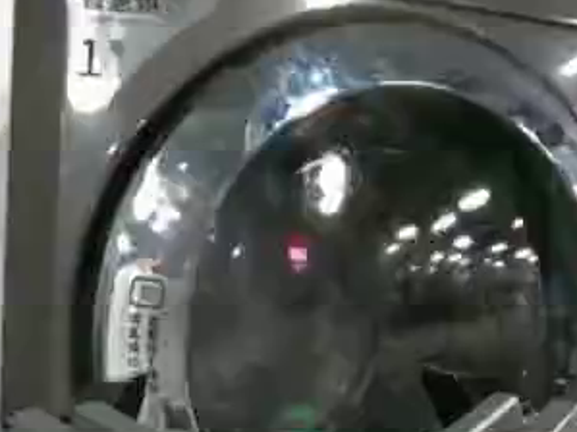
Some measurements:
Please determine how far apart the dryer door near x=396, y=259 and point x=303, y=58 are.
~21.3 centimeters
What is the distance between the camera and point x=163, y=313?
~47.2 centimeters
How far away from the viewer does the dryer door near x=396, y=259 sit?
~62.1 centimeters
